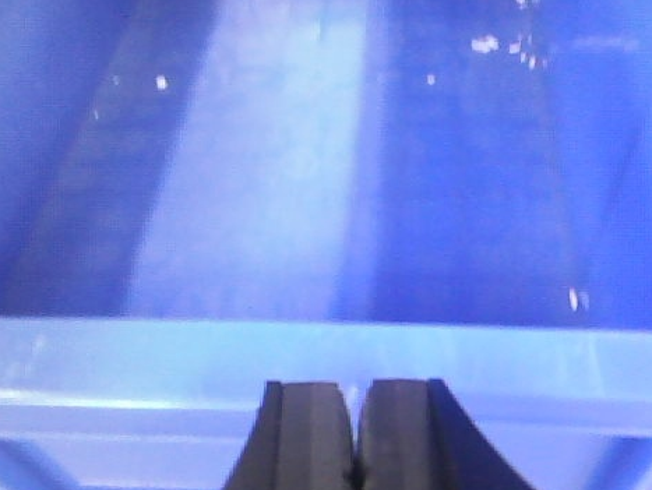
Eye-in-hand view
How far does the camera sit from the spot at pixel (384, 265)? Write numbers in words. -> thirty-eight centimetres
Need depth of the spot at pixel (319, 279) from the camera. Write numbers in words. -> thirty-eight centimetres
What depth would a depth sensor at the camera report for the spot at pixel (154, 147)? Write numbers in words. -> forty-six centimetres
